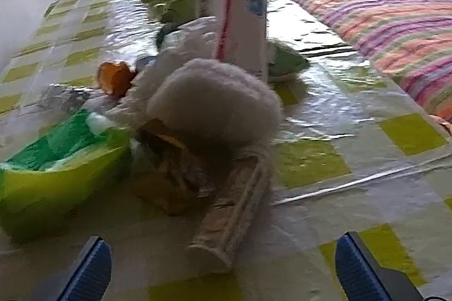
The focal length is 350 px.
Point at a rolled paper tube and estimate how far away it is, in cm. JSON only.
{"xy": [232, 214], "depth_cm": 21.2}
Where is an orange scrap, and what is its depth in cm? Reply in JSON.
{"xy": [115, 76], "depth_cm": 37.3}
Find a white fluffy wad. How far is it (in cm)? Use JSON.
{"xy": [218, 99], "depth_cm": 23.2}
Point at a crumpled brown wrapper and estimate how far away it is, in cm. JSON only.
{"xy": [169, 177], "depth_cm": 23.0}
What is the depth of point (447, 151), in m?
0.27
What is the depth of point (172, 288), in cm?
20.3
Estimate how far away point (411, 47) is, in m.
0.45
